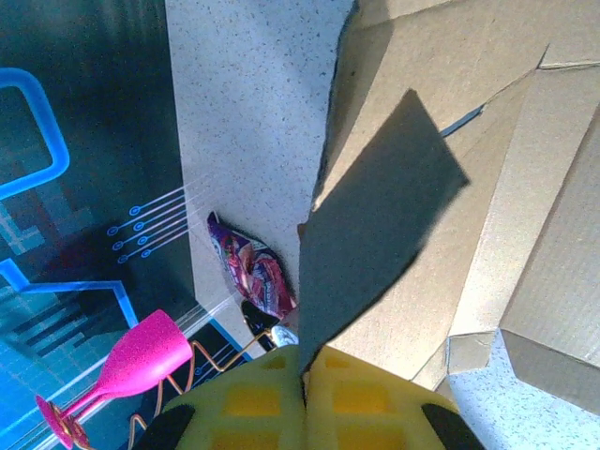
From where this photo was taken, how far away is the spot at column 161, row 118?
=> I'd estimate 47.8 cm.
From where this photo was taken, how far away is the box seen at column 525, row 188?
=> I'd estimate 22.9 cm.
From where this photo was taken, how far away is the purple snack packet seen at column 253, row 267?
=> I'd estimate 47.9 cm.
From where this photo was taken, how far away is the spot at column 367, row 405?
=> I'd estimate 7.2 cm.
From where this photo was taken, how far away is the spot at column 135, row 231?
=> I'd estimate 57.6 cm.
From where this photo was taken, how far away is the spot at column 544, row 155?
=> I'd estimate 21.4 cm.
